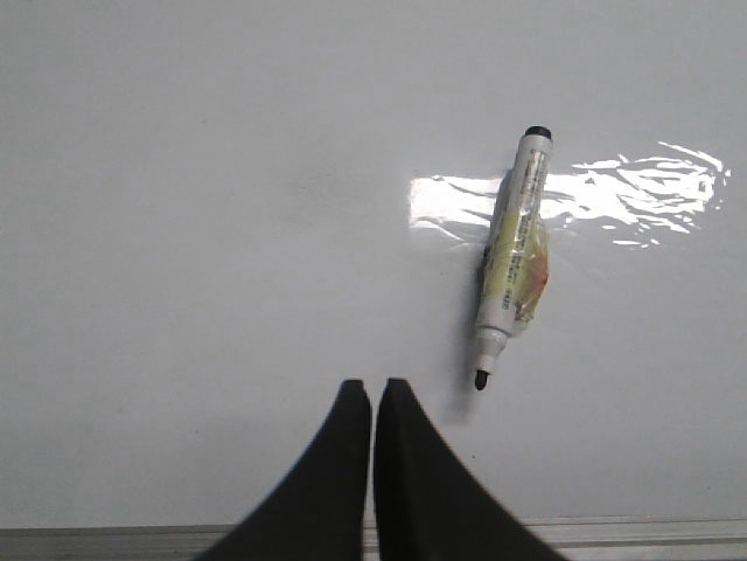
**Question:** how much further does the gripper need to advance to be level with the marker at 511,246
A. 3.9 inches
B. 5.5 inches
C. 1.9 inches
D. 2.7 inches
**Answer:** B

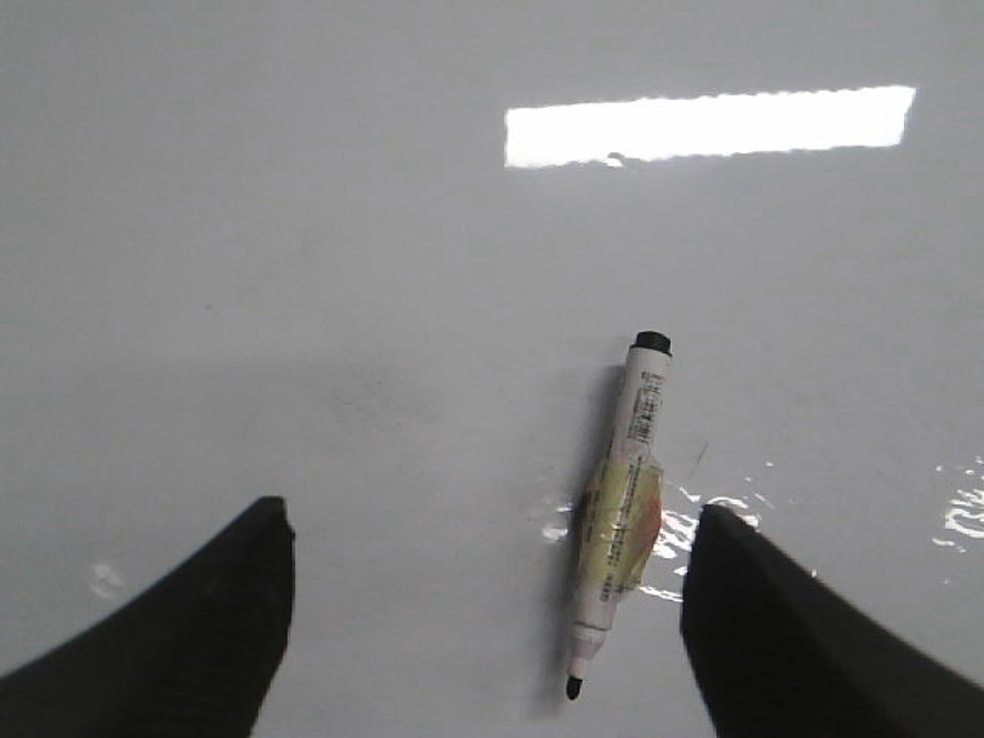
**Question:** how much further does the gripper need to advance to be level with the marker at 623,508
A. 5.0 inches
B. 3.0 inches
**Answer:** A

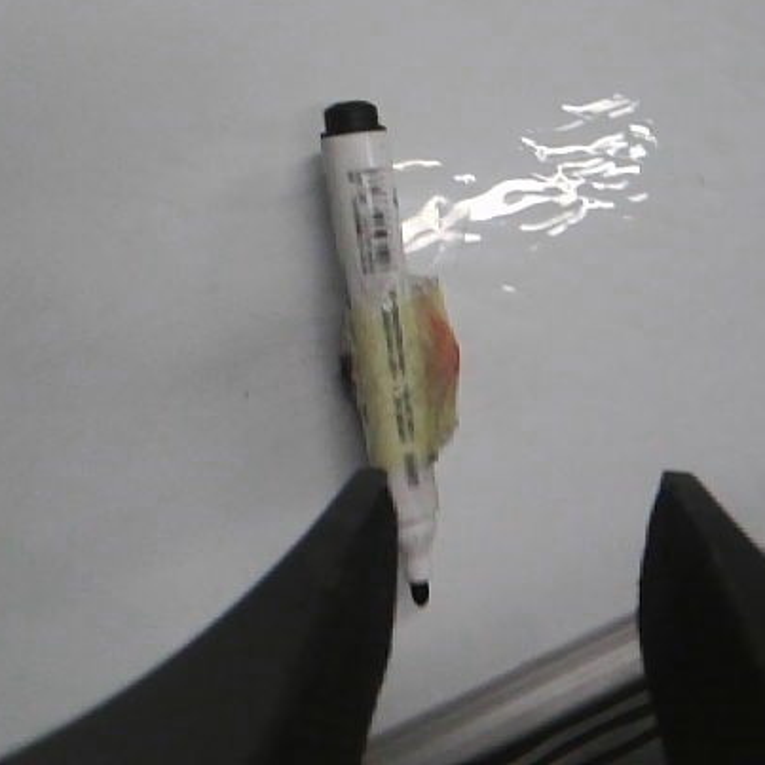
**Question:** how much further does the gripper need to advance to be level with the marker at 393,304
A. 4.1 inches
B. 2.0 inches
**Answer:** A

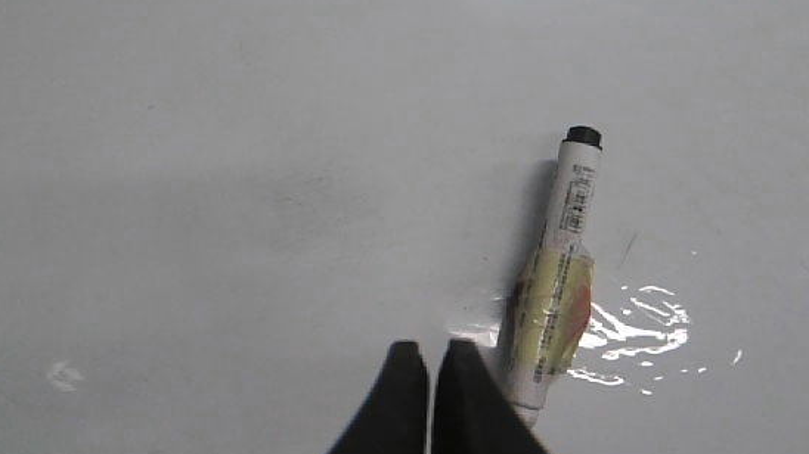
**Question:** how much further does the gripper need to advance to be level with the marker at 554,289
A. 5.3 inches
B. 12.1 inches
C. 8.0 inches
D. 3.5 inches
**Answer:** A

